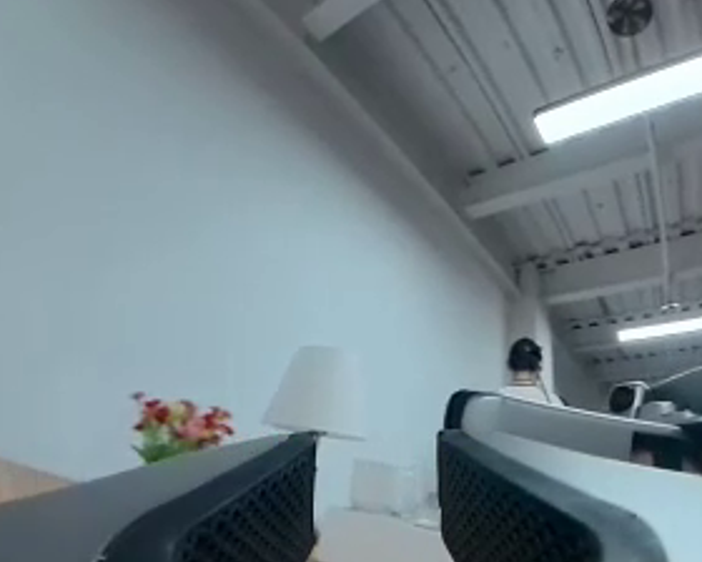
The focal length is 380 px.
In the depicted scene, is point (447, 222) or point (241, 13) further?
point (447, 222)

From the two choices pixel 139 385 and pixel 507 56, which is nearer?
pixel 139 385

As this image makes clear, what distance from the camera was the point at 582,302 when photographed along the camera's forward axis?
3.53 m

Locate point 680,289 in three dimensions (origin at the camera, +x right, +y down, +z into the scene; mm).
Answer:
(3180, 173, 2976)

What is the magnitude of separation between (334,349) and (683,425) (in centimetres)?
65.0

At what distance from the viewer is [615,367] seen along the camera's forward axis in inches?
150.64

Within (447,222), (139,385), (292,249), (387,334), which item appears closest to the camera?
(139,385)

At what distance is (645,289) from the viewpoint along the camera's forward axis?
10.404 ft

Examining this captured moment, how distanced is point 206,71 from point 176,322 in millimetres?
940

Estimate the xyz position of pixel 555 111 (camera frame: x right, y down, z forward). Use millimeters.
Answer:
(882, -713, 1397)

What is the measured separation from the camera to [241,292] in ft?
4.39

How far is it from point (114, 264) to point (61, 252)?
0.508ft

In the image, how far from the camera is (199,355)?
119.8 centimetres

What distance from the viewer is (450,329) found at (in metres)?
2.37

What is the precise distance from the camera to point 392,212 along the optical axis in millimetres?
2042

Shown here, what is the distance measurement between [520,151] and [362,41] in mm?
1265

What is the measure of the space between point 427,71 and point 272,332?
63.72 inches

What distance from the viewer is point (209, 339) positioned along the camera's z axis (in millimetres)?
1231

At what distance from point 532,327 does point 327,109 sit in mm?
2473

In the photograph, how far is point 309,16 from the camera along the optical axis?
1.50 m

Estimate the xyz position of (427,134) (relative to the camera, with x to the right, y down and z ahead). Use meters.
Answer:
(0.485, -0.925, 2.245)

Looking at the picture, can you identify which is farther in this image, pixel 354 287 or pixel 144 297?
pixel 354 287

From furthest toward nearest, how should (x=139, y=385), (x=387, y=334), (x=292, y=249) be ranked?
1. (x=387, y=334)
2. (x=292, y=249)
3. (x=139, y=385)
